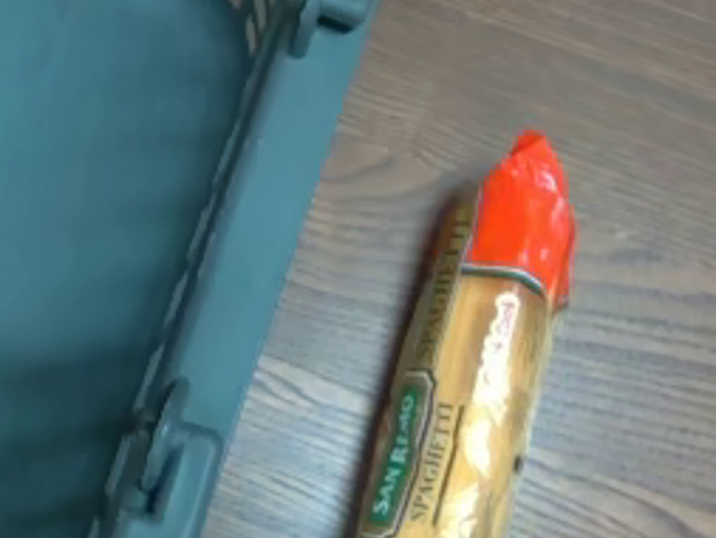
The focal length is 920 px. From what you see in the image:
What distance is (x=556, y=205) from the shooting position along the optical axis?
0.438 m

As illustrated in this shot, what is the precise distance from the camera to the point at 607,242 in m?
0.503

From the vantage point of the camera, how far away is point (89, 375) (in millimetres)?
411

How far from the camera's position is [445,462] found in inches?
15.92

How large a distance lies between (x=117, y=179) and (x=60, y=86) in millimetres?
55

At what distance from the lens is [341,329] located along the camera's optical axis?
463 millimetres

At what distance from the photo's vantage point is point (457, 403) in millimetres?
412

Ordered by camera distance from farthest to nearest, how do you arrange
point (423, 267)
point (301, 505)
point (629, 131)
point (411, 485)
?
point (629, 131) → point (423, 267) → point (301, 505) → point (411, 485)

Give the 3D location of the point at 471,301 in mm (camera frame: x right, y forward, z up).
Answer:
(49, 425, -15)

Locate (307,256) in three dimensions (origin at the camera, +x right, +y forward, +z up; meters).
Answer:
(-0.027, 0.468, 0.006)

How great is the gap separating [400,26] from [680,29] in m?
0.154

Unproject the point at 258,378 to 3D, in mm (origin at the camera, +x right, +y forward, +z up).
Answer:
(-49, 448, -54)

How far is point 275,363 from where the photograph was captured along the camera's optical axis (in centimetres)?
45.1

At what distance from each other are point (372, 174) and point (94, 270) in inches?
5.99

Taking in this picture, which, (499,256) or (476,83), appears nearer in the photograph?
(499,256)

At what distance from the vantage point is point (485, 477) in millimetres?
406

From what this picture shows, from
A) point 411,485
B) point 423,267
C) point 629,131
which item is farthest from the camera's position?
point 629,131

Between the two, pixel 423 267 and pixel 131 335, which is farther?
pixel 423 267

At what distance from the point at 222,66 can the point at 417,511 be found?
0.231m

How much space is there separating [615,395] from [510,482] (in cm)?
9.3

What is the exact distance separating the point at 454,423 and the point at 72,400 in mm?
172

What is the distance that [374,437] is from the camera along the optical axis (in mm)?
454

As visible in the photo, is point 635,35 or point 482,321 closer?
point 482,321
